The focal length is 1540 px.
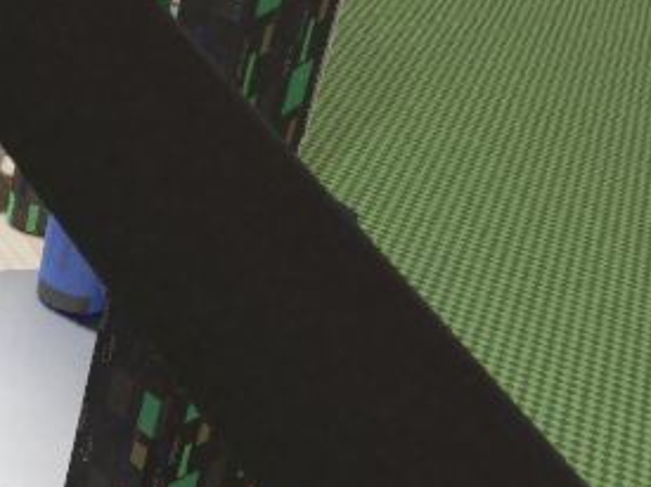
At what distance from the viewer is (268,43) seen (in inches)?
47.36

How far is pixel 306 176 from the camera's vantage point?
281 mm

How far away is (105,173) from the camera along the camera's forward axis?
10.92 inches

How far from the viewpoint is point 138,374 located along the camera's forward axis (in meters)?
0.947

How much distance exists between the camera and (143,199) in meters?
0.272
